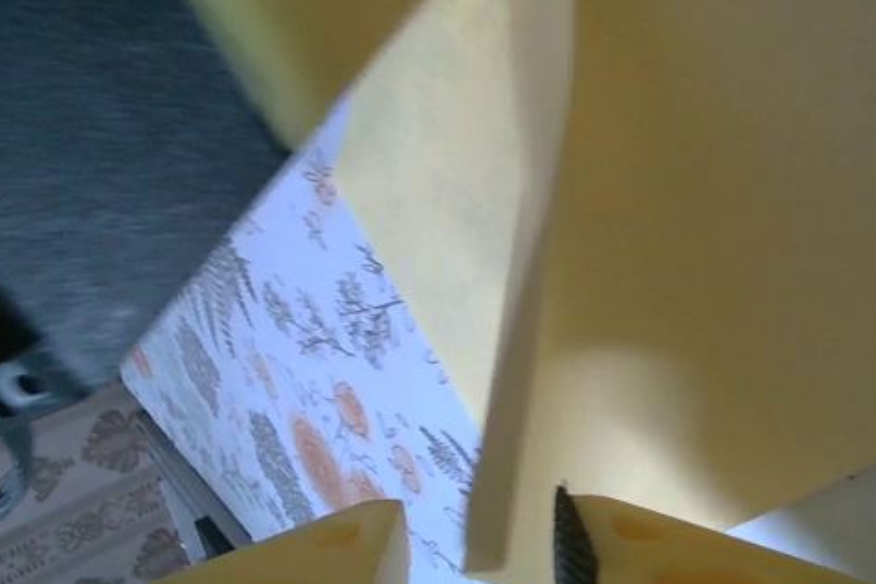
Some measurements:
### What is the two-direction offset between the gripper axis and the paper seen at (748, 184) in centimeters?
3 right, then 5 up

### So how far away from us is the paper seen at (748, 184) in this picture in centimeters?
8

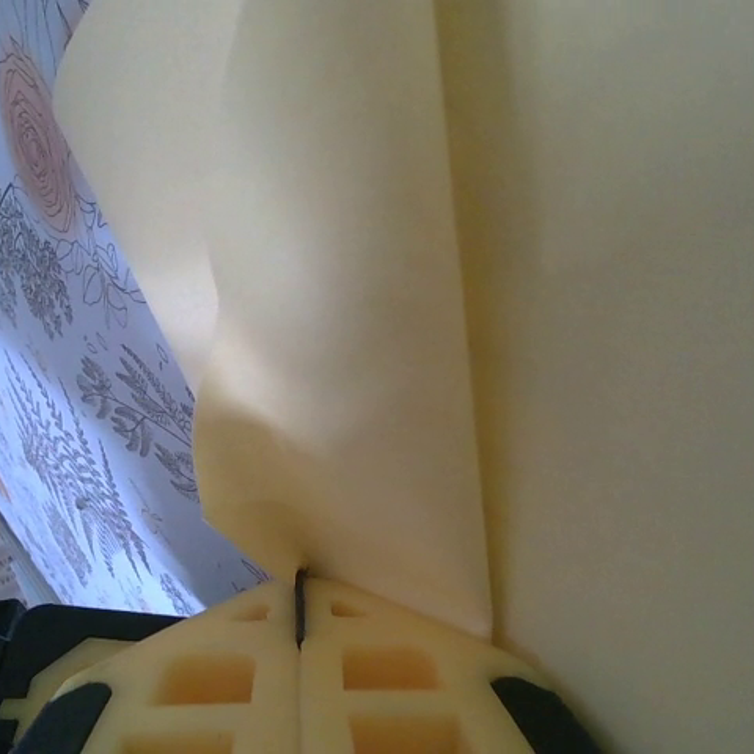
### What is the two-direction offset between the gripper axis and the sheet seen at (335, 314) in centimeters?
0 right, then 5 up

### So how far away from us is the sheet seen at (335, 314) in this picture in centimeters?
7

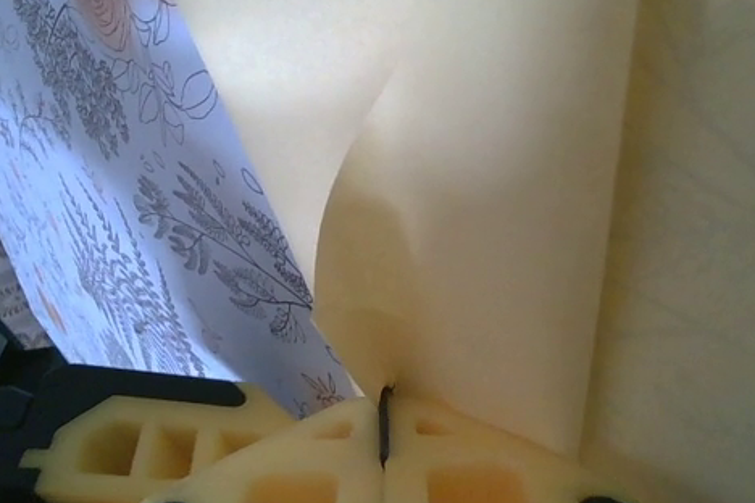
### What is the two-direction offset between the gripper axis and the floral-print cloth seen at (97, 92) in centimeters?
8 left, then 2 up

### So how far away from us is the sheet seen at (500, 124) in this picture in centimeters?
6

